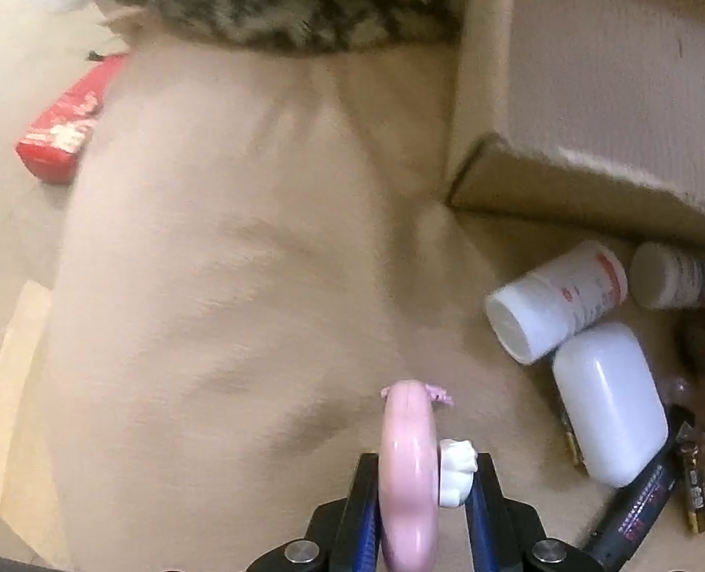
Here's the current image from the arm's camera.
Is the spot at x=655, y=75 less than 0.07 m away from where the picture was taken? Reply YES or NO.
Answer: NO
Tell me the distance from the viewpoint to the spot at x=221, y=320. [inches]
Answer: 6.3 in
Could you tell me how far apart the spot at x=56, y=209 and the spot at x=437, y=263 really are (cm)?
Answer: 19.2 cm
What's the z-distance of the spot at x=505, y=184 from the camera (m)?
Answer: 0.111 m
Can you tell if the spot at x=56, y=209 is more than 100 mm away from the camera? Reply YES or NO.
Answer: YES
